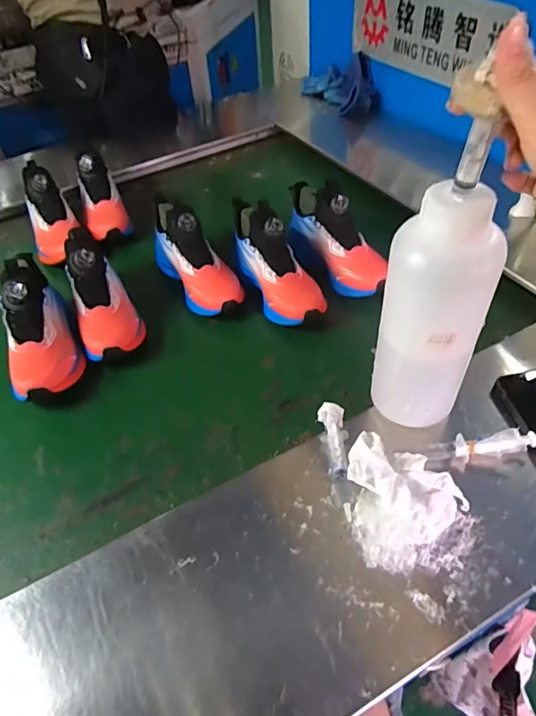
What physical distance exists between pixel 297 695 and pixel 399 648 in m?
0.092

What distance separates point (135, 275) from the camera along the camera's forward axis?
2.707 ft

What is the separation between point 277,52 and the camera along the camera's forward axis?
139.5 cm

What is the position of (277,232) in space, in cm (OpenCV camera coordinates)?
(1.3, -17.6, 67.5)

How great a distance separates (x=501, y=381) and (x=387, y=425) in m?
0.143

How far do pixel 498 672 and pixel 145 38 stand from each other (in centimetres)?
154.1

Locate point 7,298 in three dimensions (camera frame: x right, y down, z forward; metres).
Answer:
(-0.336, -0.075, 0.603)

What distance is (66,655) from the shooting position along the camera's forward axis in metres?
0.373

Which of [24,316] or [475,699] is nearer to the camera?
[24,316]

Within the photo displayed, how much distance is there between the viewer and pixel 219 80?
1.795 meters

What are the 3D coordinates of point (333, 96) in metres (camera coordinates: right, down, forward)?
(0.156, -0.620, 1.164)

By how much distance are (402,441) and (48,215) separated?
70.6cm

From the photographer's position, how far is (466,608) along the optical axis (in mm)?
381

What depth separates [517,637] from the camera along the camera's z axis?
2.160 feet

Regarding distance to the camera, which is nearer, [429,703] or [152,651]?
[152,651]

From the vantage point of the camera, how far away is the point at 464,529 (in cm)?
42.4

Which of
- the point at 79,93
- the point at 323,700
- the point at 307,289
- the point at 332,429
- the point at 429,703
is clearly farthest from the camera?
the point at 79,93

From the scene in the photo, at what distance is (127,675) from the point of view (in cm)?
36.5

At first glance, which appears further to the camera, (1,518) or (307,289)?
(307,289)

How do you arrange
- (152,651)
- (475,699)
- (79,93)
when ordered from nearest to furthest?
(152,651)
(475,699)
(79,93)

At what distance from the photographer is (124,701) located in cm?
35.3

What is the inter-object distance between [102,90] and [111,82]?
0.102 ft

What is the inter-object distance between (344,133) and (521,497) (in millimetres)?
1042
